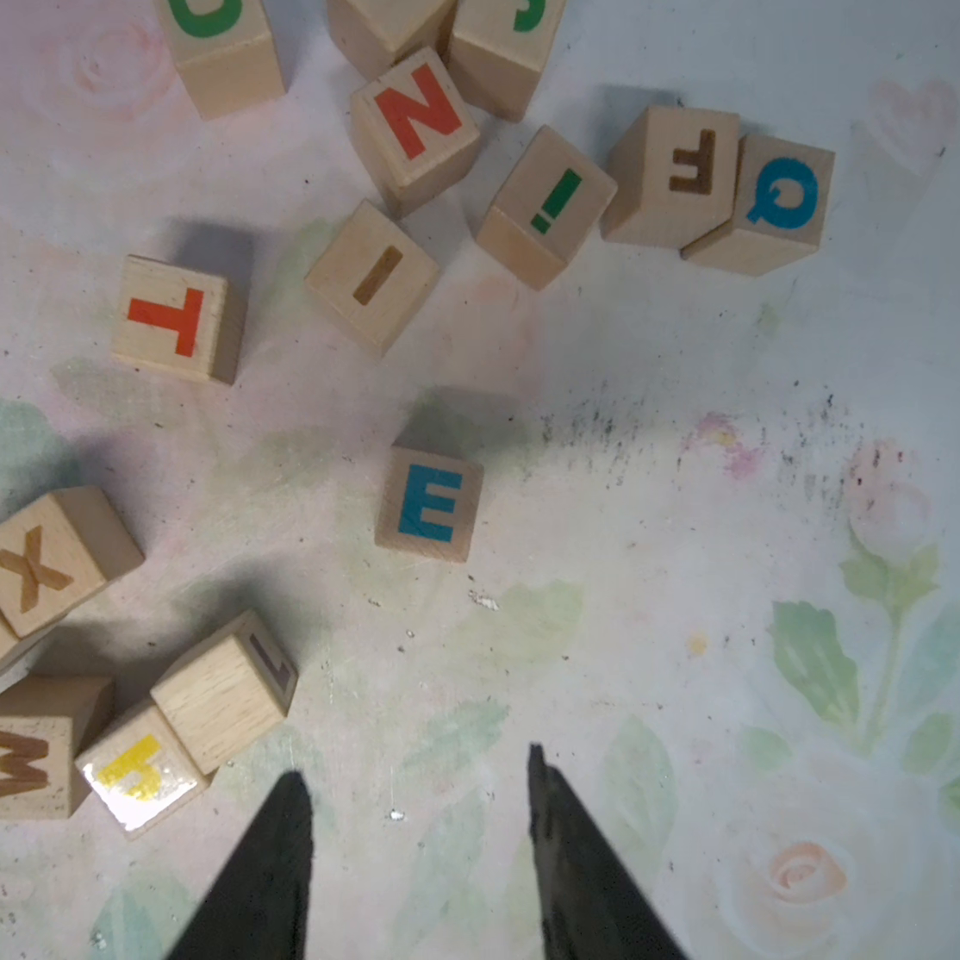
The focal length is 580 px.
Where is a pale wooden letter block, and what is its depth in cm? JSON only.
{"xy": [62, 548], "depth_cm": 16.9}
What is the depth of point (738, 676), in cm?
21.7
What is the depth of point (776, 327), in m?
0.214
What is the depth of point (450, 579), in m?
0.208
